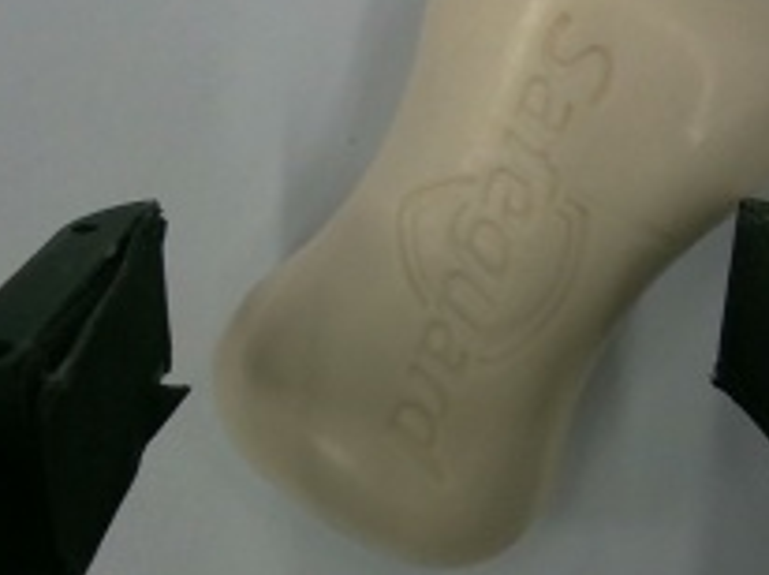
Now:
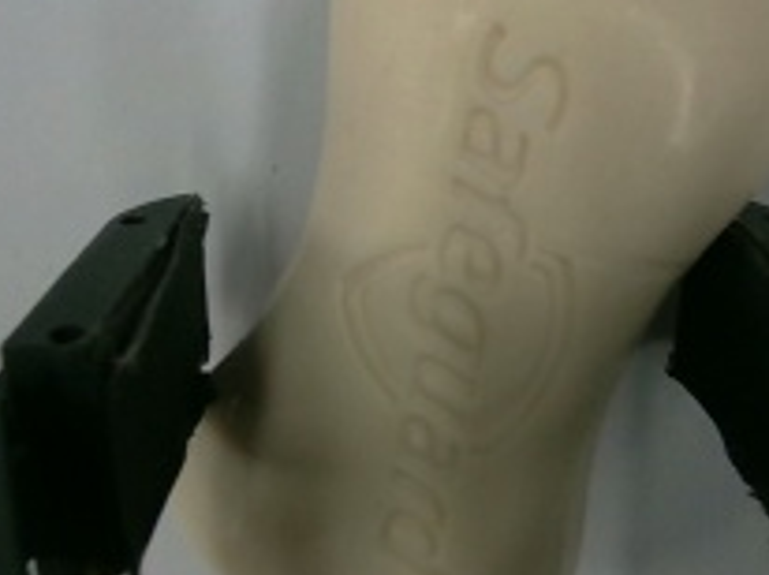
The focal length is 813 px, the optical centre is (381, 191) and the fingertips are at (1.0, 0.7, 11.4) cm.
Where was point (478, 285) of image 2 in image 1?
[511, 220]
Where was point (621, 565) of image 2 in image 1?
[601, 529]
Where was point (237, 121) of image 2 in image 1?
[321, 94]
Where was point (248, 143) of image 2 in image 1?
[330, 114]
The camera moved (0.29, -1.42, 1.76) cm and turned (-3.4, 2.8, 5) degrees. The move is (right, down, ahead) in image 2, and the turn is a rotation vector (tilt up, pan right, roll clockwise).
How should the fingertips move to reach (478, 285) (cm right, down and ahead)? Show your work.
Same point in image 1: (511, 220)
Lens distortion: small
Corrected for the turn = (511, 220) rotated by (3.4, -2.8, -5) degrees = (470, 162)
Parallax in y = 162 - 285 = -123 px
Pixels from centre = 162 - 191 = -29 px
Depth = (focal length × move down - pixels from centre × move ahead) / parallax = (813 × (-1.42) - (-29) × 1.76) / (-123) = (-1154.46 - (-51.04)) / (-123) = -1103.42 / (-123) = 9.0 cm
Right of the camera = (x - centre x) × depth / focal length = (478 - 381) × 9.0 / 813 = 1.1 cm
Down from the camera = (y - centre y) × depth / focal length = (285 - 191) × 9.0 / 813 = 1.0 cm
From the fingertips = (right, down, depth) - fingertips = (1.1, 1.0, 9.0) - (1.0, 0.7, 11.4) = (0.1, 0.3, -2.4) cm
Between the fingers? yes
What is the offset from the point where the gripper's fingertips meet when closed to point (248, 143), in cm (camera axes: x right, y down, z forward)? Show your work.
Same point in image 1: (330, 114)
Lens distortion: small
Corrected for the turn = (330, 114) rotated by (3.4, -2.8, -5) degrees = (281, 71)
Parallax in y = 71 - 143 = -72 px
Pixels from centre = 71 - 191 = -120 px
Depth = (focal length × move down - pixels from centre × move ahead) / parallax = (813 × (-1.42) - (-120) × 1.76) / (-72) = (-1154.46 - (-211.2)) / (-72) = -943.26 / (-72) = 13.1 cm
Right of the camera = (x - centre x) × depth / focal length = (248 - 381) × 13.1 / 813 = -2.1 cm
Down from the camera = (y - centre y) × depth / focal length = (143 - 191) × 13.1 / 813 = -0.8 cm
From the fingertips = (right, down, depth) - fingertips = (-2.1, -0.8, 13.1) - (1.0, 0.7, 11.4) = (-3.1, -1.5, 1.7) cm
Between the fingers? no
